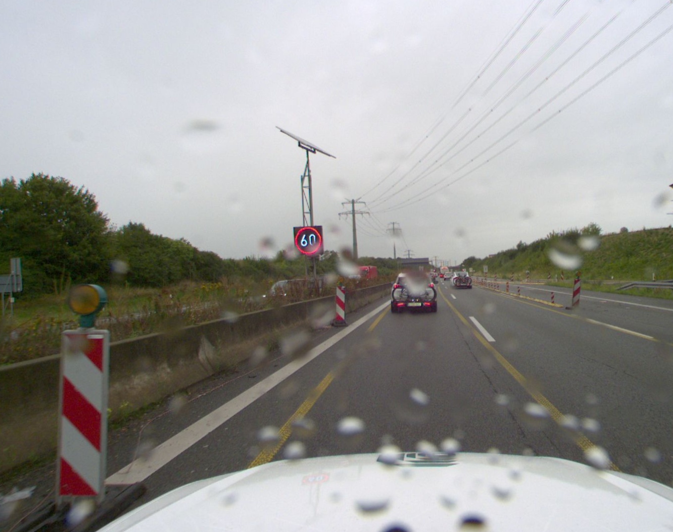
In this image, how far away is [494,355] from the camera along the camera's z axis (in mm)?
8488

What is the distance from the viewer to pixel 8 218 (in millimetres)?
48125

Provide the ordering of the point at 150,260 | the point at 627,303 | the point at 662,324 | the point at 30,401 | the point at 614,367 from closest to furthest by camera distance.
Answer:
the point at 30,401
the point at 614,367
the point at 662,324
the point at 627,303
the point at 150,260

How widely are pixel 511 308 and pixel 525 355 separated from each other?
428 inches

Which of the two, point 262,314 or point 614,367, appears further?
point 262,314

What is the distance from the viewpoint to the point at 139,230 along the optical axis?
6311cm

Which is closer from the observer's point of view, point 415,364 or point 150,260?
point 415,364

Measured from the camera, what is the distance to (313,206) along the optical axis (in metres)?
19.5

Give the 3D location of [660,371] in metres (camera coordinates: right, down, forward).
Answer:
(4.76, 1.52, 6.39)

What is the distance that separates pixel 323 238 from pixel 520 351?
37.2 feet

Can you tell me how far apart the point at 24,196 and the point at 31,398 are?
53.9 m

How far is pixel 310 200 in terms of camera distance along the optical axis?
1983 cm

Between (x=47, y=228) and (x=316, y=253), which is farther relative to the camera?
(x=47, y=228)

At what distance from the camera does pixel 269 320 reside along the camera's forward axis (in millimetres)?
10612

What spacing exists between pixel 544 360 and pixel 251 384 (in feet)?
15.6

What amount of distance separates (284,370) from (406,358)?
2139mm

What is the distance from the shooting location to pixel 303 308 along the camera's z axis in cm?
1322

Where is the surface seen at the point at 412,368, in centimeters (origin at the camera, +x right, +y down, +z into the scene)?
(128, 163, 765)

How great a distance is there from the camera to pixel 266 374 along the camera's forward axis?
7676 mm

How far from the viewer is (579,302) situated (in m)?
20.9

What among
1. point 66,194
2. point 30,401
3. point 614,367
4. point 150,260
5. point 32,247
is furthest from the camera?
point 150,260

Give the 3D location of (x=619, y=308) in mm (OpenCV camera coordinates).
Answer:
(10872, 1627, 16969)

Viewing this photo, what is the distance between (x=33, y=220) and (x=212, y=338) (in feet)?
158
